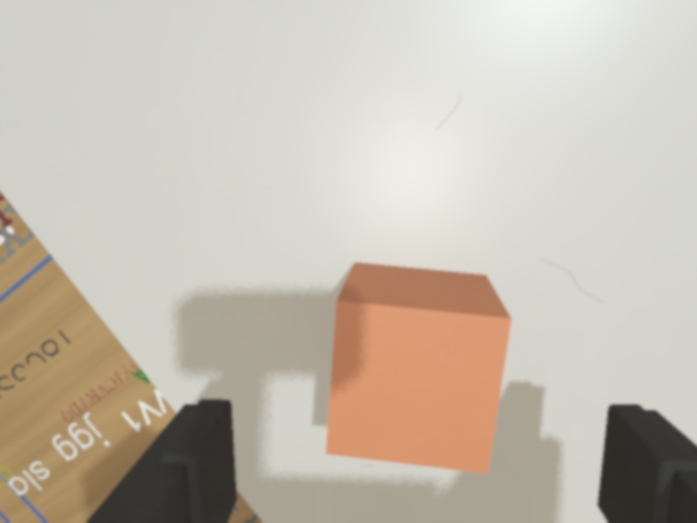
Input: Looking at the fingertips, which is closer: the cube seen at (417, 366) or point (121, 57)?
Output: The cube seen at (417, 366)
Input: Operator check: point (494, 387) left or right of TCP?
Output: Right
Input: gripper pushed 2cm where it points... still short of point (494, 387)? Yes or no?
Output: No
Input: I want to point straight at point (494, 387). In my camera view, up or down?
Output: Up
